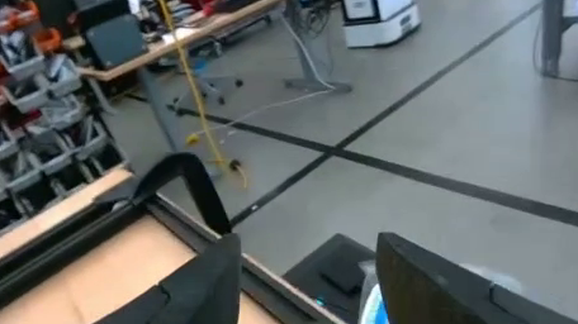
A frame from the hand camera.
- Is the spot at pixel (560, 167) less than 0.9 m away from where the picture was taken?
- No.
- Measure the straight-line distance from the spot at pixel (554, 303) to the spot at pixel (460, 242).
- About 0.33 m.
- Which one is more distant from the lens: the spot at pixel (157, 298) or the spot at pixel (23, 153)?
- Farther: the spot at pixel (23, 153)
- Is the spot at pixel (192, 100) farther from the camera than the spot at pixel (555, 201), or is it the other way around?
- The spot at pixel (192, 100) is the farther one.
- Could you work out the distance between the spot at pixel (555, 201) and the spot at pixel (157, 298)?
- It's about 1.67 m.
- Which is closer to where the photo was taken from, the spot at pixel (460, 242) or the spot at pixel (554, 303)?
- The spot at pixel (554, 303).
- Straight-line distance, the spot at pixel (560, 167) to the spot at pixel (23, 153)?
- Roughly 2.22 m in a straight line.
